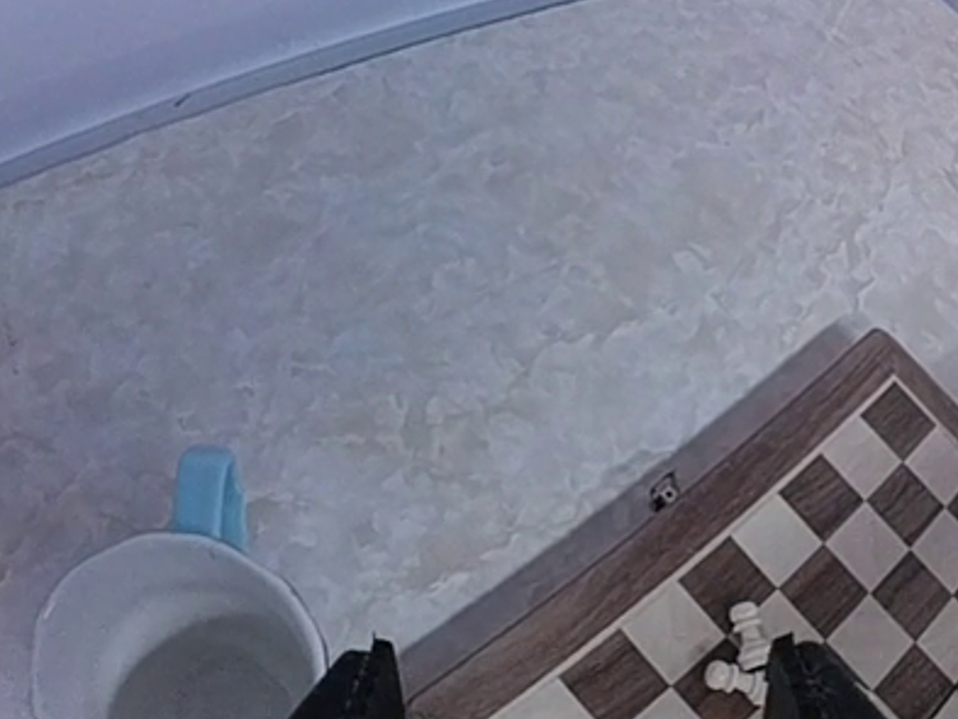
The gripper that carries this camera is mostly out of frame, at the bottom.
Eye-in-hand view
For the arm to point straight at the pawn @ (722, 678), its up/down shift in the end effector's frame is 177 mm down.
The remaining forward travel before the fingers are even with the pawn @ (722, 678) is 128 mm.
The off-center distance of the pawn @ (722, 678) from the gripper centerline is 55 mm to the right.
